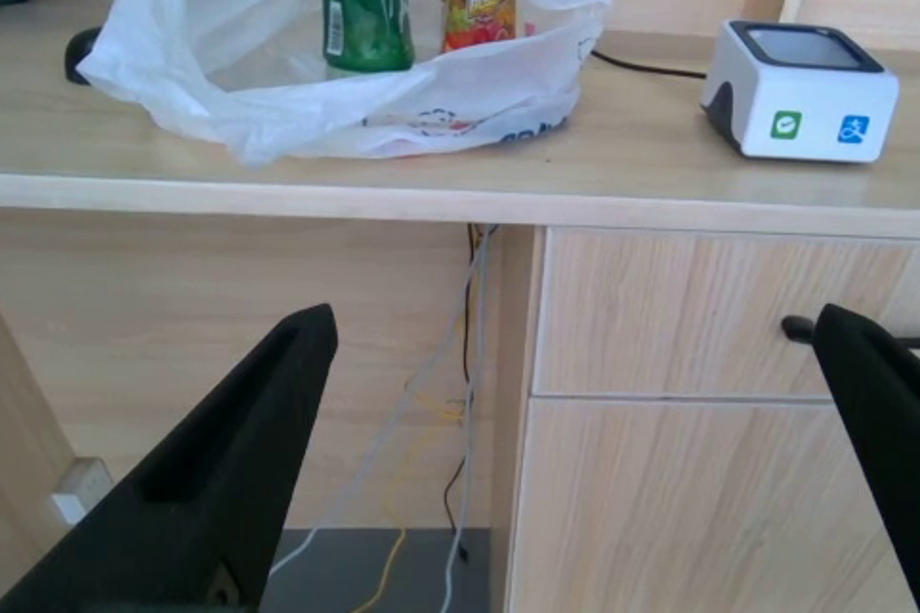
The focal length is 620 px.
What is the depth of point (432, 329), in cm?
96.6
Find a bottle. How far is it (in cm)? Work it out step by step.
Position in the image: (367, 41)
Edge pixels: (325, 33), (411, 33)
Size in pixels = 411 − 325 = 86 px
True size ≈ 6.3 cm
Depth = focal length × true size / size in pixels = 620 × 6.3 / 86 = 45.4 cm
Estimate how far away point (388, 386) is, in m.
1.041
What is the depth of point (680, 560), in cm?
59.1
